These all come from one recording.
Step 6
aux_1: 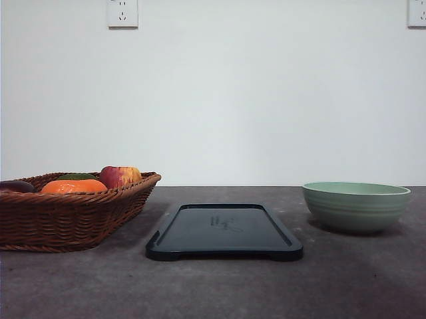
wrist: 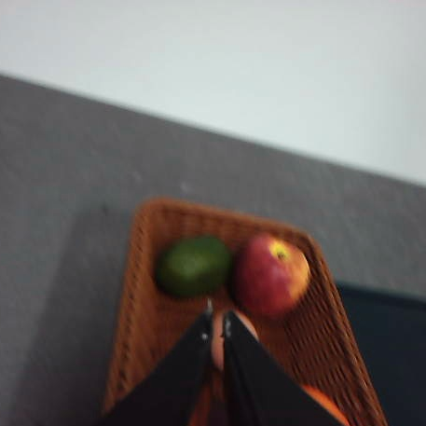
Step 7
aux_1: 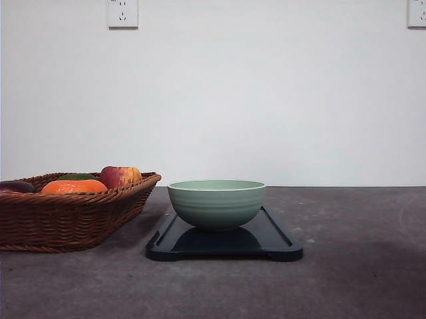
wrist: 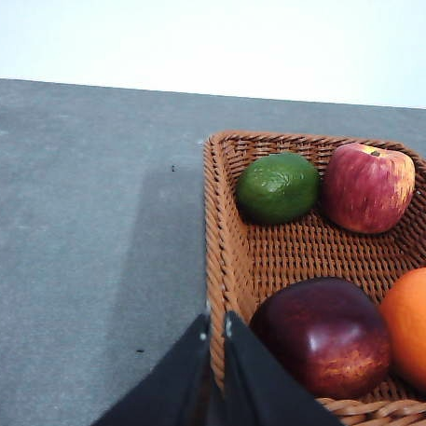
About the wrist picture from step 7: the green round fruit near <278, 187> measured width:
7.2 cm
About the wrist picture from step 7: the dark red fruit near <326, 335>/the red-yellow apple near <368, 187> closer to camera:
The dark red fruit
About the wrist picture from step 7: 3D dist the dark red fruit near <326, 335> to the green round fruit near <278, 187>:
16.1 cm
